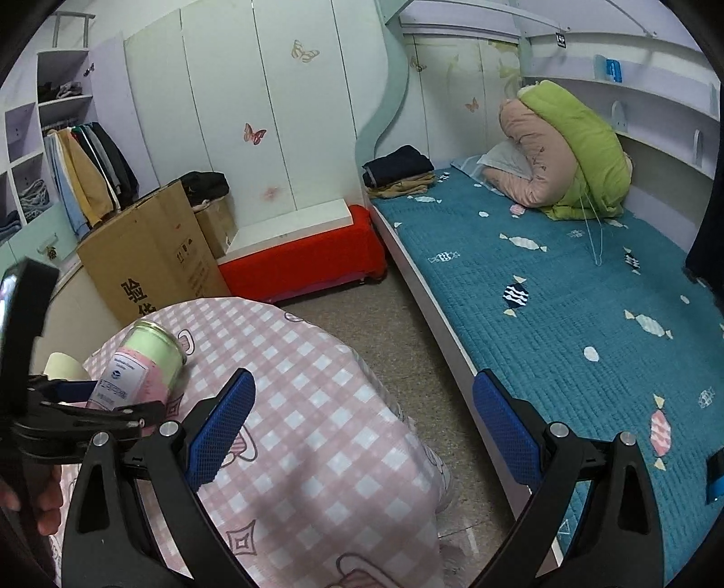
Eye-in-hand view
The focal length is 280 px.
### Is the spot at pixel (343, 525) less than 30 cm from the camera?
Yes

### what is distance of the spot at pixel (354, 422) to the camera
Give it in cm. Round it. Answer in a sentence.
Measured from the camera, the spot at pixel (354, 422) is 17 cm away.

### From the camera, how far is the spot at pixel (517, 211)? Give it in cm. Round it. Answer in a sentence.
The range from the camera to the spot at pixel (517, 211) is 97 cm.

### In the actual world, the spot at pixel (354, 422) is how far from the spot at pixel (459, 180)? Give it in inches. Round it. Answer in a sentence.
distance from the spot at pixel (354, 422) to the spot at pixel (459, 180) is roughly 57 in

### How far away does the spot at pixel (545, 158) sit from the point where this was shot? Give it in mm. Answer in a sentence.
The camera sees the spot at pixel (545, 158) at a depth of 815 mm.

